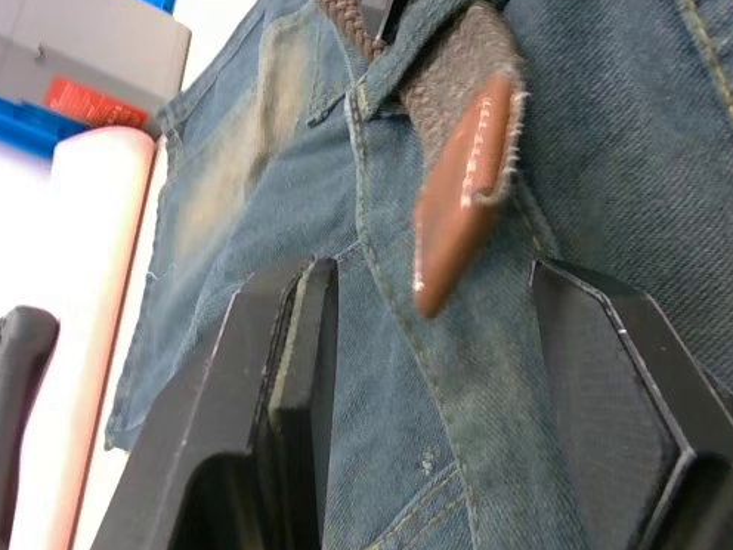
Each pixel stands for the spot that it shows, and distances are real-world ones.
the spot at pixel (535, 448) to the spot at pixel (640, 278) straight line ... 42 mm
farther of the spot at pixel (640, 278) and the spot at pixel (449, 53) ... The spot at pixel (449, 53)
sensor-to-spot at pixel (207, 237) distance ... 351 mm
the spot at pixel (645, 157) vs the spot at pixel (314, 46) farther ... The spot at pixel (314, 46)
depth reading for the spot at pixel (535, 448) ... 119 mm
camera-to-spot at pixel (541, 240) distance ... 122 mm
